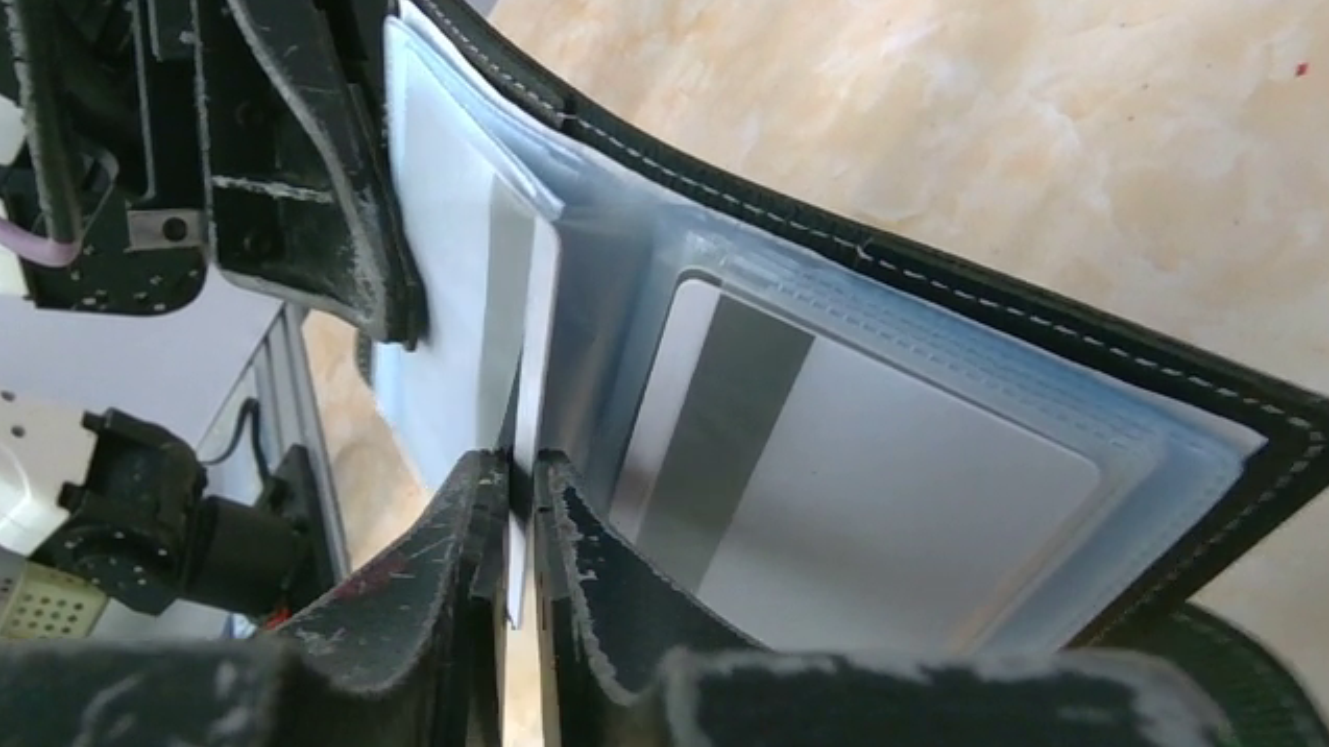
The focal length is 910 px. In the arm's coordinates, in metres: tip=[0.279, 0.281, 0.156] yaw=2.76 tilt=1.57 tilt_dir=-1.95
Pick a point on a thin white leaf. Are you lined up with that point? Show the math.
Thin white leaf: pixel (524, 328)
Where the gripper would land, going straight down: (967, 672)
Gap right in the image ≈ 0.019 m (as if seen from straight overhead; perspective puts the point's pixel left of the landing spot)
Gap up in the image ≈ 0.010 m
Image right, in the arm's axes = (cos(yaw), sin(yaw)) = (cos(2.76), sin(2.76)) = (-0.928, 0.372)
Image up, in the arm's axes = (-sin(yaw), cos(yaw)) = (-0.372, -0.928)
Move = gap right · image right + gap up · image up = 0.019 · (-0.928, 0.372) + 0.010 · (-0.372, -0.928) = (-0.021, -0.002) m
Target = tip + move = (0.279, 0.281) + (-0.021, -0.002) = (0.258, 0.279) m
Length of the move = √((-0.021)² + (-0.002)²) = 0.021 m
Lined up (within 0.02 m)? 0.021 ≥ 0.02, so no
